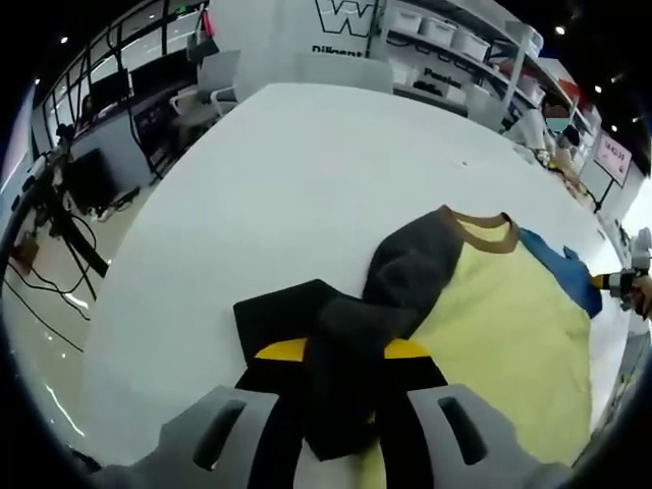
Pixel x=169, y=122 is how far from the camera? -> 120.0 centimeters from the camera.
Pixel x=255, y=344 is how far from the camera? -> 10.7 centimeters from the camera.
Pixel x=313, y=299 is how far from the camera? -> 12.7 centimeters from the camera.
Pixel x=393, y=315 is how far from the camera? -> 10.3 centimeters from the camera.
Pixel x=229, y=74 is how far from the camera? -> 120.2 centimeters from the camera.
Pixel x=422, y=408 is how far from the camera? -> 4.9 centimeters from the camera.
